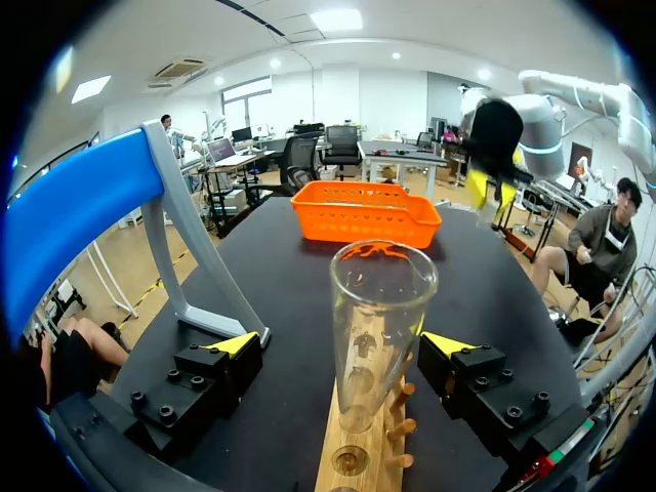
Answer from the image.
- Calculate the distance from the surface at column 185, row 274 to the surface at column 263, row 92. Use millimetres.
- 5032 millimetres
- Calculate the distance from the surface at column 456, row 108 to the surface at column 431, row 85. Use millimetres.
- 808 millimetres
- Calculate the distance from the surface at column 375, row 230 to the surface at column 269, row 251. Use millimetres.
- 214 millimetres
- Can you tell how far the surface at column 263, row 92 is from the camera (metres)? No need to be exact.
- 4.12 metres
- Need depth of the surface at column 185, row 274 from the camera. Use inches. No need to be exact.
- 61 inches
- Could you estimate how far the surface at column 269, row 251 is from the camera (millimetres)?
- 422 millimetres
